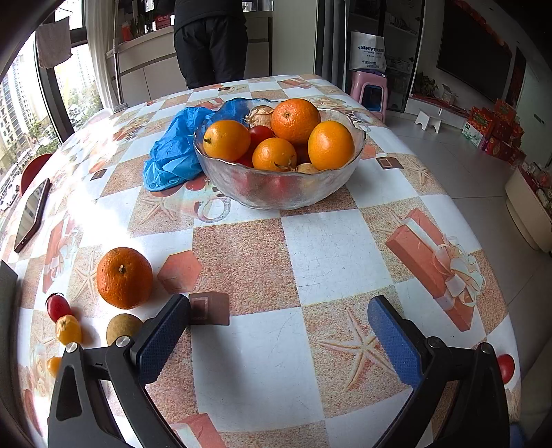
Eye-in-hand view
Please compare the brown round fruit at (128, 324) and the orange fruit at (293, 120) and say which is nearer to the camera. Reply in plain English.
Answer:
Closer: the brown round fruit
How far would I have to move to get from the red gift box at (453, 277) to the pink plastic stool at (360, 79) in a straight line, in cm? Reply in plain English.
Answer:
Straight line: 153.5 centimeters.
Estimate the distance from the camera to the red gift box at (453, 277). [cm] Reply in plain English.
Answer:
Close to 11.3 centimeters.
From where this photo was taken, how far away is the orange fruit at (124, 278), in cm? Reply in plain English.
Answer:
I'd say 9.6 centimeters.
